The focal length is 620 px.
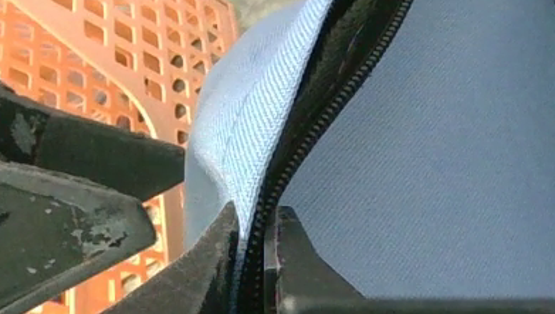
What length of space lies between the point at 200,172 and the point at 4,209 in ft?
0.162

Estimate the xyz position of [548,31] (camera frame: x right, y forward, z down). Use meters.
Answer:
(0.112, 0.251, -0.052)

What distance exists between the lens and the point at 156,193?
0.799 feet

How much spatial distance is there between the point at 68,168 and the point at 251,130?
0.127 metres

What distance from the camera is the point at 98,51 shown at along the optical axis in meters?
0.335

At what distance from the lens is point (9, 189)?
0.147m

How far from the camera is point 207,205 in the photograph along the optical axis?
16.1cm

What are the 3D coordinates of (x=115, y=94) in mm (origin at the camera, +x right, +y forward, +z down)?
(-118, 452, -46)

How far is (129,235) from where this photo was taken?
0.499 ft

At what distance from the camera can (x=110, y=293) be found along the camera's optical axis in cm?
35.7

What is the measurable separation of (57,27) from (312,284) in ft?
0.885

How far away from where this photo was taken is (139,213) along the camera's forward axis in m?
0.153

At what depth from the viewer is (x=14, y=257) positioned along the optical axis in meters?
0.150

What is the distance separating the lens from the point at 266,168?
5.15 inches

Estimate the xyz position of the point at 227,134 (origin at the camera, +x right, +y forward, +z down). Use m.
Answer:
(-0.012, 0.152, -0.006)
